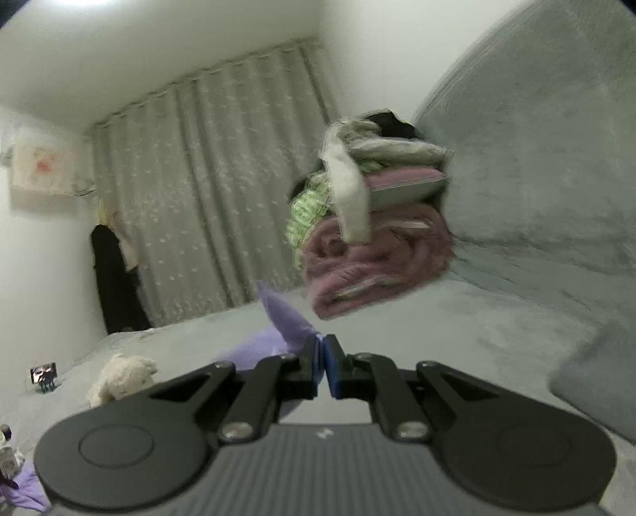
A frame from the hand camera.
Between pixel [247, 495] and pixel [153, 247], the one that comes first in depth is pixel [247, 495].
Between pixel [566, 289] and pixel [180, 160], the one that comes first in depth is pixel [566, 289].
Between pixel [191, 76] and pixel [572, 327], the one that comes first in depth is pixel [572, 327].
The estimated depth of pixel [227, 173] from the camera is 8 feet.
